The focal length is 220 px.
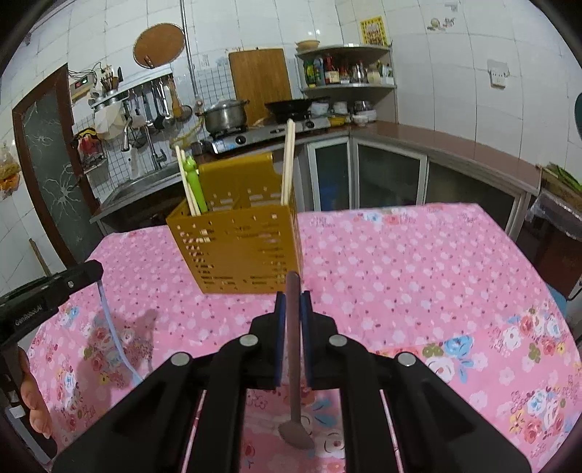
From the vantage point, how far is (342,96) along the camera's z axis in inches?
61.72

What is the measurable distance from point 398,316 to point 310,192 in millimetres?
1167

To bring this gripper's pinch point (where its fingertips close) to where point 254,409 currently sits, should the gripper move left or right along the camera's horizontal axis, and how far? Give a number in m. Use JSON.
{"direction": "left", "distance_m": 0.038}

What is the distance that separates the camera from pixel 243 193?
299 mm

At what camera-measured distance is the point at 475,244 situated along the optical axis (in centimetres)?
30.6

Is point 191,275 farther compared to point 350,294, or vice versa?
point 191,275

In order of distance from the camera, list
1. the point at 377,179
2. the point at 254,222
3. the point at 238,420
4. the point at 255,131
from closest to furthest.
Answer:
the point at 238,420
the point at 254,222
the point at 255,131
the point at 377,179

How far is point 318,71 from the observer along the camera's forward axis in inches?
53.95

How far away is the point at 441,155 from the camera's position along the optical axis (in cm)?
76.7

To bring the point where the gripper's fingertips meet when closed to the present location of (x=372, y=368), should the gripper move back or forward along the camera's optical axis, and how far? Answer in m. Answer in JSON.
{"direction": "back", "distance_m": 0.069}

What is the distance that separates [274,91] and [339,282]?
163.2cm

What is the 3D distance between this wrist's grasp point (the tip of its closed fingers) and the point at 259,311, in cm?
16.3

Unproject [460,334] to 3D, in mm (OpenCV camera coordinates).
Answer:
(200, 113, 192)

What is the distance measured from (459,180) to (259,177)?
0.937m

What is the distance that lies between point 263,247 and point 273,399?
16.8cm

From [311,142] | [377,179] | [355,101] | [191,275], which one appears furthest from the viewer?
[355,101]

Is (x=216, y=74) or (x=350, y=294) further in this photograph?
(x=216, y=74)

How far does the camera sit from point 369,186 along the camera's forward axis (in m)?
1.343

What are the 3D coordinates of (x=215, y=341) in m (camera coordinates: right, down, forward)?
(-0.094, 0.125, 0.243)

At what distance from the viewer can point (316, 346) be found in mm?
76

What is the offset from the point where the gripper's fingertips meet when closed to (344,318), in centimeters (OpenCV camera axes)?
(6.1, 5.7, 12.0)

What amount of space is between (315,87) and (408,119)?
75.4 cm

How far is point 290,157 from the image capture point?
0.884 feet

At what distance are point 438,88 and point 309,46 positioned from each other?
3.242ft

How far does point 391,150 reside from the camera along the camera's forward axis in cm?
101.2

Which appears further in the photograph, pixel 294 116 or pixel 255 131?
pixel 294 116

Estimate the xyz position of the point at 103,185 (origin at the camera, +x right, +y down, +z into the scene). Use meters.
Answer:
(-1.347, -0.381, 1.144)
